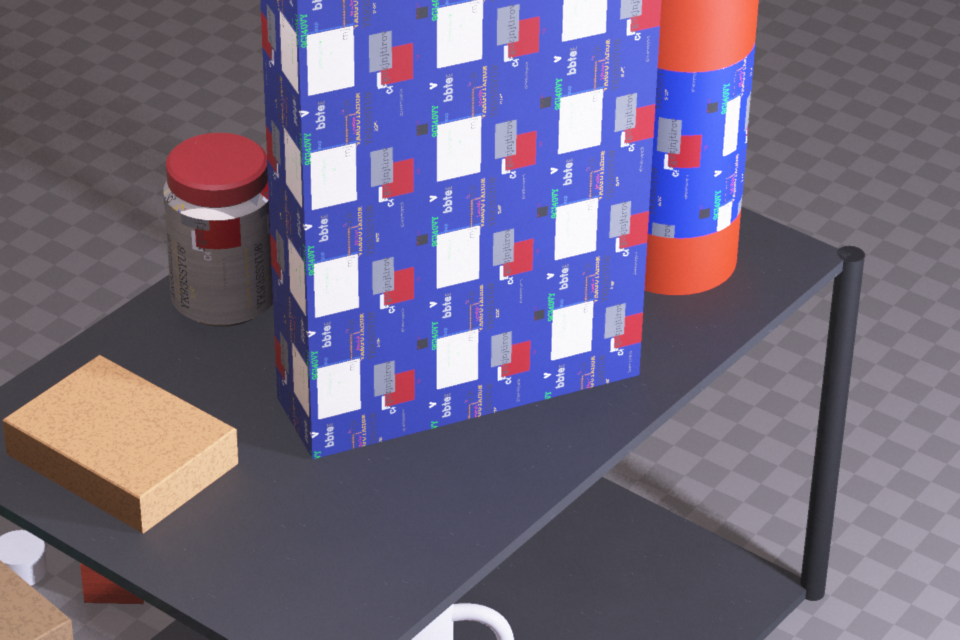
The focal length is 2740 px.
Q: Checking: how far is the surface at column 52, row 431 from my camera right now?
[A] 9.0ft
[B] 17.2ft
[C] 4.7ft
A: C
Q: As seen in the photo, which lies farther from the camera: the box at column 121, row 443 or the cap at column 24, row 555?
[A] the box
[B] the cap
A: B
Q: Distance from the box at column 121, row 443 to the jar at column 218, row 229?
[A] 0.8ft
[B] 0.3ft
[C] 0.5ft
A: C
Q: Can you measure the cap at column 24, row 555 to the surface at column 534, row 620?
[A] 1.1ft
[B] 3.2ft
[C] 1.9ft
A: A
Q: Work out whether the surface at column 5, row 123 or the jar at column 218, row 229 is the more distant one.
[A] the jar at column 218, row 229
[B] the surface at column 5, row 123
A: B
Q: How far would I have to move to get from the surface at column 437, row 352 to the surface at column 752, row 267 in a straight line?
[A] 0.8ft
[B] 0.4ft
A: A
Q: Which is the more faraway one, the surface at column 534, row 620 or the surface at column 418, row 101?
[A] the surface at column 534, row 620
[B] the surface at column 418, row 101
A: A
